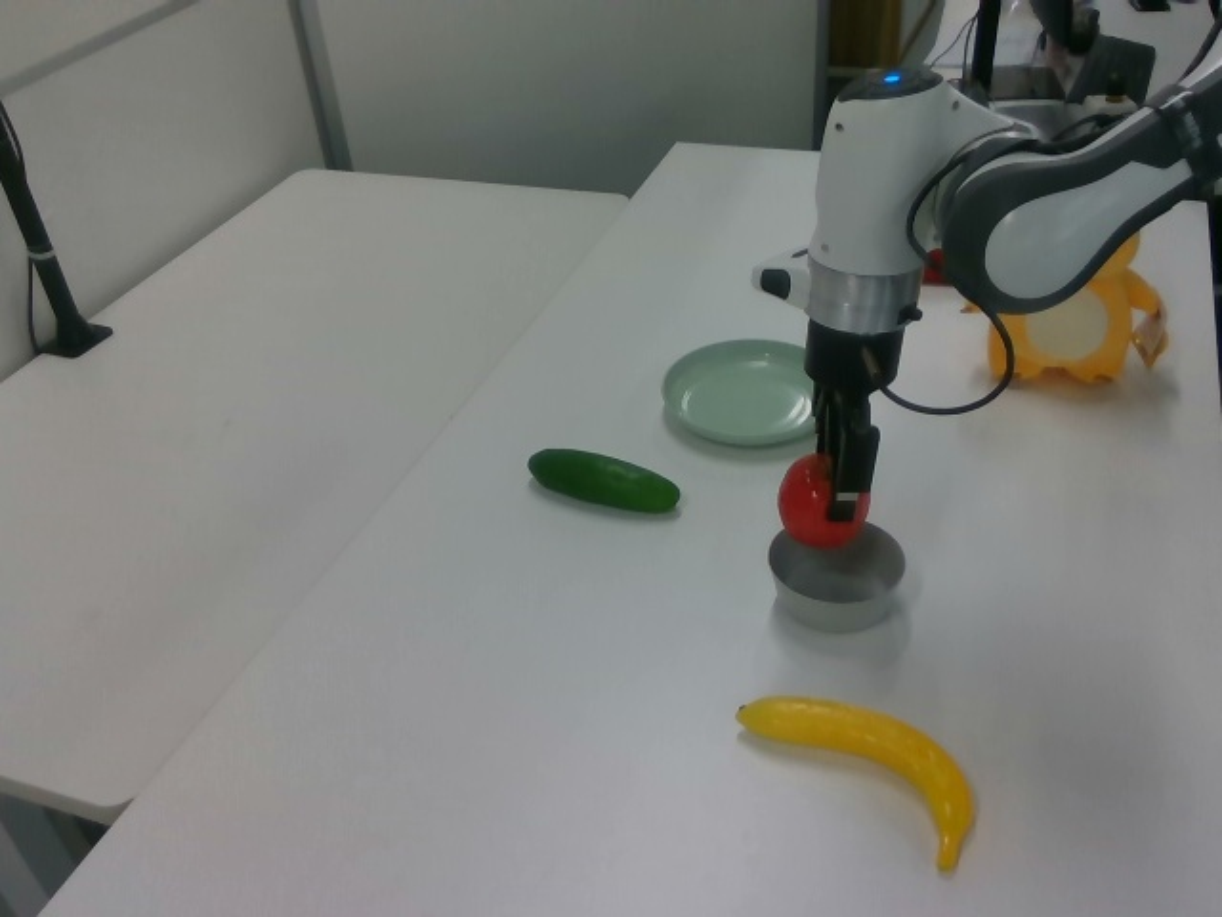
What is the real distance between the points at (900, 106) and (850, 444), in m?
0.252
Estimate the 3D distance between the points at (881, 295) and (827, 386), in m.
0.091
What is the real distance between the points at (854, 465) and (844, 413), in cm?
4.2
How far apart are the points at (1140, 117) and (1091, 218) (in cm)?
6.8
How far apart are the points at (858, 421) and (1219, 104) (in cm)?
32.6
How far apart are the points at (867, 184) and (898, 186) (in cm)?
2.1
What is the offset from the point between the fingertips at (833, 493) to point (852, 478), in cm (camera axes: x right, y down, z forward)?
0.1, -1.4, -7.6
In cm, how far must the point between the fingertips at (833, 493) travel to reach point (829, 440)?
8.2
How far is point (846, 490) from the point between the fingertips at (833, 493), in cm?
8.2
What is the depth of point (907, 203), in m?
0.822
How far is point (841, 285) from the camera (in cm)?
86.1
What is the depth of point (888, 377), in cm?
91.2
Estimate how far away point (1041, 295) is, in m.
0.760
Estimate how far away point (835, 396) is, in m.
0.944
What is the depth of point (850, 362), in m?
0.896
